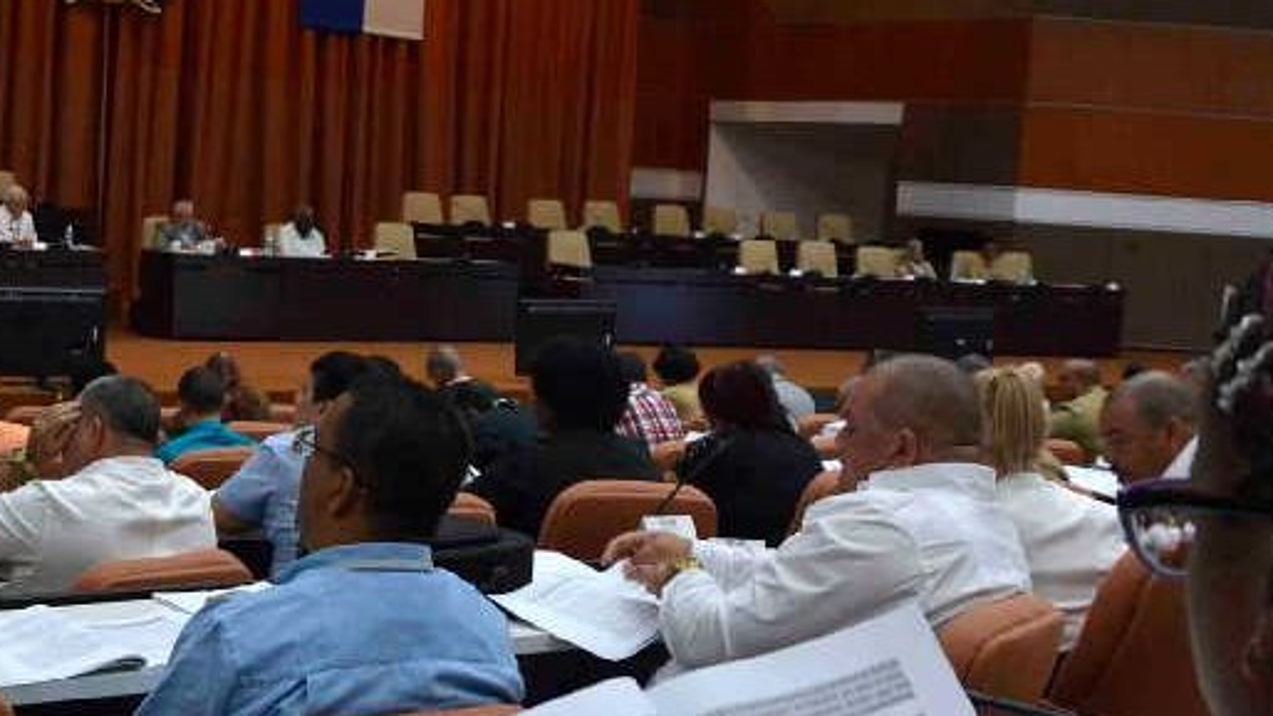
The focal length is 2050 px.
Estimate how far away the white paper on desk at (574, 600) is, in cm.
319.5
